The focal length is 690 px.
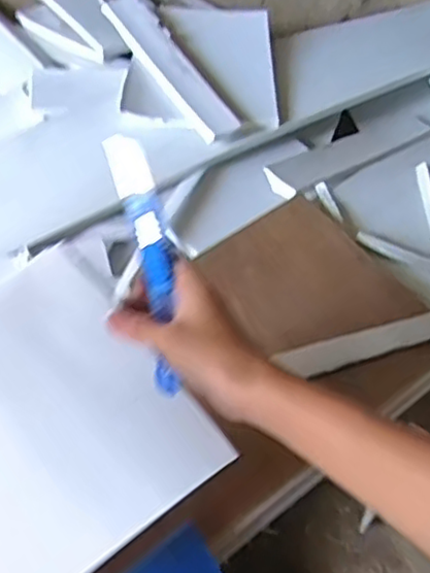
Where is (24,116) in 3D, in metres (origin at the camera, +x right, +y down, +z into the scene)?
(-0.238, -0.212, 0.835)

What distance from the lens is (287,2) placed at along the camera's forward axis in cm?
108.3

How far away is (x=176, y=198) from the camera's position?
2.501 feet

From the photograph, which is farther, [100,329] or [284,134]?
[284,134]

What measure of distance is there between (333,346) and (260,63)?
0.390m

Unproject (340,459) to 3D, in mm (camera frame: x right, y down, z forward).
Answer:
(67, 93, 381)

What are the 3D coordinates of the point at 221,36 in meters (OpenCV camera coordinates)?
(0.008, -0.330, 0.889)

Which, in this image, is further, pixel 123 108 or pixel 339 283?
pixel 123 108

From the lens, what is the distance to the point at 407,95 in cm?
93.3

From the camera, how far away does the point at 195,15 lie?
0.915 metres

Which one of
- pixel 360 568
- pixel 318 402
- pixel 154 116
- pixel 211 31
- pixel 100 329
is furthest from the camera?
pixel 211 31

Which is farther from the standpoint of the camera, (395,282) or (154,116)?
(154,116)

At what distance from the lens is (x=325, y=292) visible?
69.9 cm

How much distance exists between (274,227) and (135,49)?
330mm

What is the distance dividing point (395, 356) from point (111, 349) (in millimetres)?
322

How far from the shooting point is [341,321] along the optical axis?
696 millimetres

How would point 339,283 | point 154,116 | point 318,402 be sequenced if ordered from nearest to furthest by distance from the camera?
point 318,402
point 339,283
point 154,116

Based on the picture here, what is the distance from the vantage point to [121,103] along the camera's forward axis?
80.5cm

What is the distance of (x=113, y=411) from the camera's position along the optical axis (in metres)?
0.466

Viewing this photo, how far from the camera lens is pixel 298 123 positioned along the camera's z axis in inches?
32.77

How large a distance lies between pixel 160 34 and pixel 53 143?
20.4 centimetres

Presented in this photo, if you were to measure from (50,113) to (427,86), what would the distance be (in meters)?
0.496

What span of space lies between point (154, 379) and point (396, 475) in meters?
0.164
